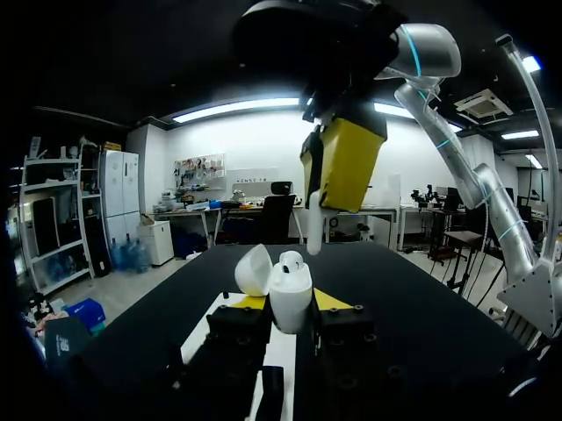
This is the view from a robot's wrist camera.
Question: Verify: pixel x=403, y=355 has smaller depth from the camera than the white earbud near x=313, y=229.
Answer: No

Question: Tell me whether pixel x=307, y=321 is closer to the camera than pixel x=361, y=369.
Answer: No

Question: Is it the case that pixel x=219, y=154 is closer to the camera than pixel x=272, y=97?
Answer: No

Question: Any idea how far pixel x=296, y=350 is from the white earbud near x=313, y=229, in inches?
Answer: 8.2 inches

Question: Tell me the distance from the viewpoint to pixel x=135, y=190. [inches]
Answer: 94.4 inches

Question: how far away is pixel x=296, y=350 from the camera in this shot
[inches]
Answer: 8.2 inches

